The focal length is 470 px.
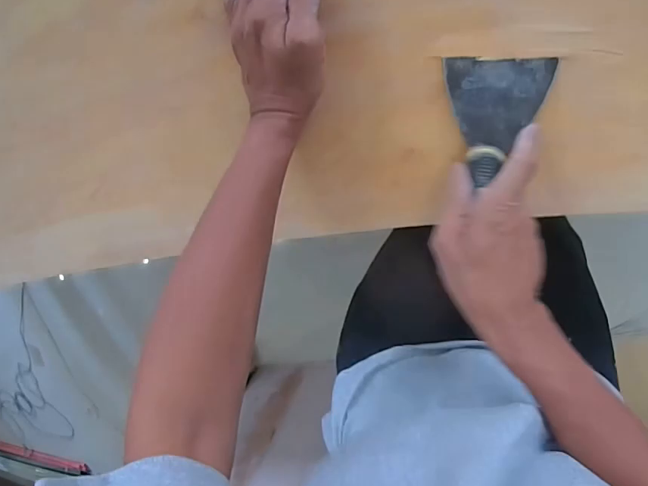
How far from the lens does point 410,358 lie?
50.9 cm

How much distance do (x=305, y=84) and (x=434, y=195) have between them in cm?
15.0

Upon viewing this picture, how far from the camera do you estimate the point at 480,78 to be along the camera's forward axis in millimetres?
347

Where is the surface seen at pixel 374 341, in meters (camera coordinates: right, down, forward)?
(0.061, 0.121, 0.563)

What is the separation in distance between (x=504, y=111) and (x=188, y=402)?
0.318m

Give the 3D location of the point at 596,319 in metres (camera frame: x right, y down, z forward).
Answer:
(0.369, 0.102, 0.550)

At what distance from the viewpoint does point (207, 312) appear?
30.8cm

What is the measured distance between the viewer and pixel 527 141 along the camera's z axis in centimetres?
33.2

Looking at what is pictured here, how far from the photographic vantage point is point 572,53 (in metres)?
0.315

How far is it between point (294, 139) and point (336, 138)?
0.215 feet

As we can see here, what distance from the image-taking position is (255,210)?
0.345 m

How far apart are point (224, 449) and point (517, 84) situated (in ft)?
1.144

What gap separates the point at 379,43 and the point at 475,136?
0.118 m

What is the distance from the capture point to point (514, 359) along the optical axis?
32.4 cm

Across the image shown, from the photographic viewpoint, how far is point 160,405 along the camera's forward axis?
0.881 feet

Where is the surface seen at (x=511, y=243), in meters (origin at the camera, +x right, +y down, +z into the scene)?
(0.137, -0.001, 0.323)

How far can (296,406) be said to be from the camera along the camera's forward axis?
1454mm
